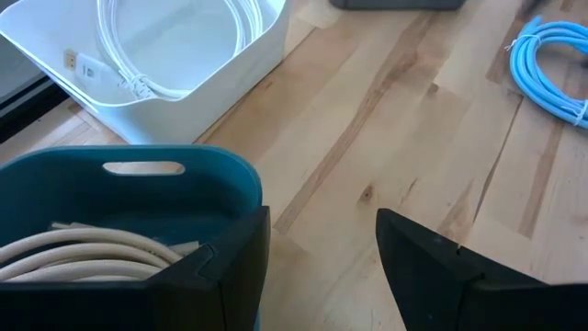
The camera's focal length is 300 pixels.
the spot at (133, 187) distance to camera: 8 inches
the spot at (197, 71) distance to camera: 12 inches
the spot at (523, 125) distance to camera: 12 inches
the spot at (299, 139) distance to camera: 11 inches
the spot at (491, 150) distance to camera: 11 inches
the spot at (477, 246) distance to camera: 9 inches
